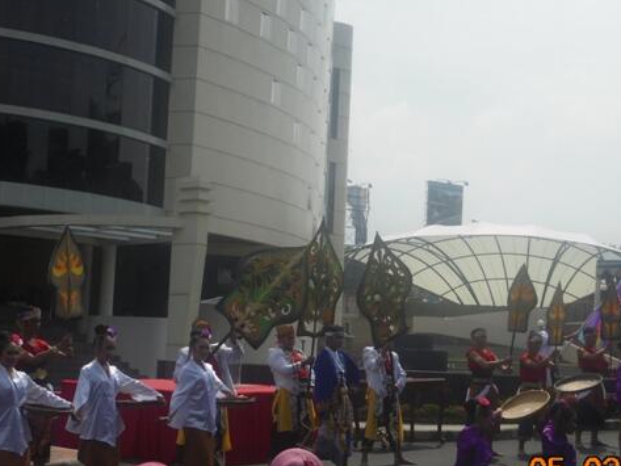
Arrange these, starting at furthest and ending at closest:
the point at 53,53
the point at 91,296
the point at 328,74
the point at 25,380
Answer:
the point at 328,74 > the point at 91,296 > the point at 53,53 > the point at 25,380

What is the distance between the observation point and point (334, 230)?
47461 mm

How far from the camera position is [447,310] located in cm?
6259

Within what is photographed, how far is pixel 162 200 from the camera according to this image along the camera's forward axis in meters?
32.9

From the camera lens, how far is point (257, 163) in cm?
3511

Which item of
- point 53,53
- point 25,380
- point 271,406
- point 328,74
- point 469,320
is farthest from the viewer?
point 469,320

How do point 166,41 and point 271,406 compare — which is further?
point 166,41

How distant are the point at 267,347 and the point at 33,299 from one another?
25.4 feet

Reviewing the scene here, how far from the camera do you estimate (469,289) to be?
204 ft

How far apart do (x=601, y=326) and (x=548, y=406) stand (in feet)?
51.7

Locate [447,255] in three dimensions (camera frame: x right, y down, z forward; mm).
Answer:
(7798, 1275, 61243)

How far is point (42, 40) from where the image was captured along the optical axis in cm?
2879

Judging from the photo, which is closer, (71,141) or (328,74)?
(71,141)

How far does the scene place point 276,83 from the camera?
35966 mm

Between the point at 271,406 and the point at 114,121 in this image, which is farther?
the point at 114,121

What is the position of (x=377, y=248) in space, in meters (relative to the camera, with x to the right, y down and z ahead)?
(0.95, 0.22, 15.20)

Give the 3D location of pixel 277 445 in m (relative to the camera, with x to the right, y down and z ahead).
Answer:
(-0.42, 2.75, 13.98)

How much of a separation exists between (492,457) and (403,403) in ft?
37.4

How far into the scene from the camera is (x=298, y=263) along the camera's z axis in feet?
47.9

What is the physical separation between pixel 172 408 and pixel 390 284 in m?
5.20

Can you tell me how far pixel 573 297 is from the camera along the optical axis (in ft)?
193

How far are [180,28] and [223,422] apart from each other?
21909mm

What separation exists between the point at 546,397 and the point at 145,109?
24.8 m
